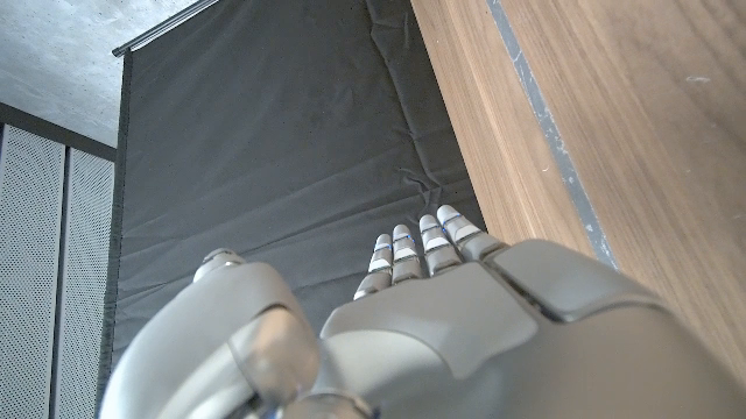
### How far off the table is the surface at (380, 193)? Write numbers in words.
One hundred seventy-five millimetres.

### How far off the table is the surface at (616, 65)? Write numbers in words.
Zero millimetres.

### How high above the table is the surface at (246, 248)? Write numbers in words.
Four hundred ninety-two millimetres.

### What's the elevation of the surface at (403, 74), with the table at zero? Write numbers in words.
Sixty-one millimetres.

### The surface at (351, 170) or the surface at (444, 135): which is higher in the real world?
The surface at (351, 170).

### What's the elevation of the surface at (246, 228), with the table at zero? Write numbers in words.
Four hundred eighty-seven millimetres.

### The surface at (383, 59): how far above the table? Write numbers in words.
Ninety-four millimetres.

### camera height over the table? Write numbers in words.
One hundred thirty-seven millimetres.

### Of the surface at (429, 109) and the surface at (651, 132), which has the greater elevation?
The surface at (429, 109).

